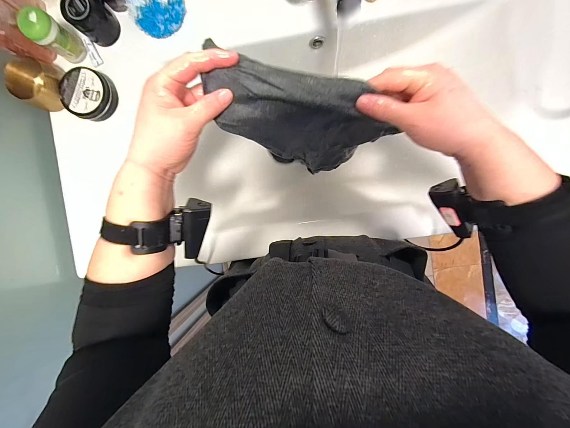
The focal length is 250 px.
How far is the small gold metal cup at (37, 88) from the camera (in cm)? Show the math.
Edges: (6, 63), (63, 109)
Real size: about 12.5 cm
Apparent size = sqrt((63 - 6)^2 + (109 - 63)^2) = 73 px
Distance = focal length * real size / apparent size = 250 * 12.5 / 73 = 42.8 cm
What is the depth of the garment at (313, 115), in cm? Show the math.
Edges: (202, 90), (399, 131)
Real size: about 28.7 cm
Apparent size = sqrt((399 - 202)^2 + (131 - 90)^2) = 201 px
Distance = focal length * real size / apparent size = 250 * 28.7 / 201 = 35.7 cm
